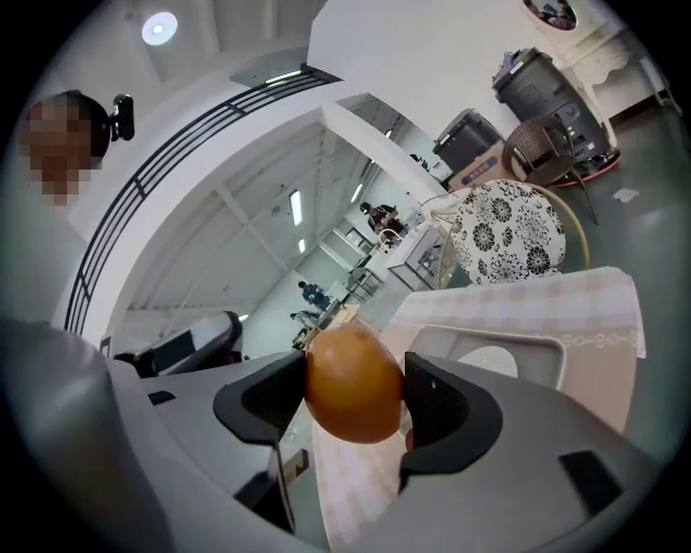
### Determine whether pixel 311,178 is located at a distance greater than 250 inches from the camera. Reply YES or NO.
NO.

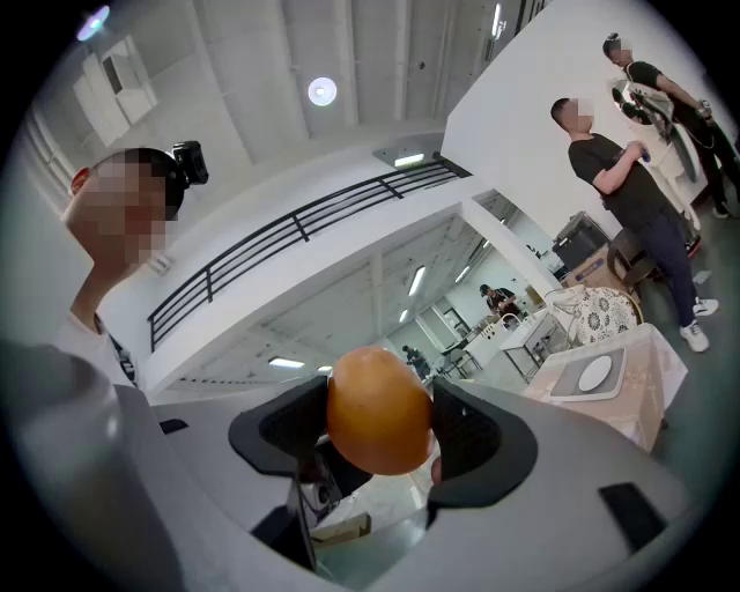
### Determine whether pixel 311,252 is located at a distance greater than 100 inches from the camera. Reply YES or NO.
NO.

